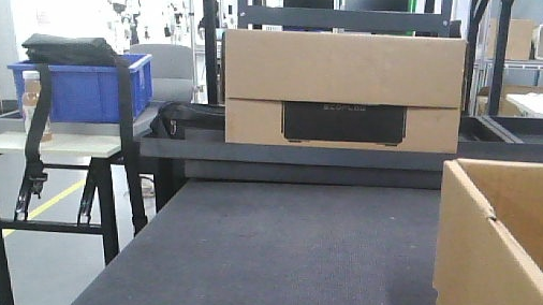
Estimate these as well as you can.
Q: Guess the length of the box seen at (302, 88). Measure in m. Digits only.
A: 0.44
Q: How wide is the box seen at (302, 88), so I know how far to open the claw, in m? Digits only.
A: 0.21
Q: Let me know the depth of the box seen at (302, 88). Measure in m. Digits only.
A: 1.00
Q: Determine the distance from the box seen at (302, 88) to the blue bin seen at (84, 90). Measure in m. Digits only.
A: 0.76
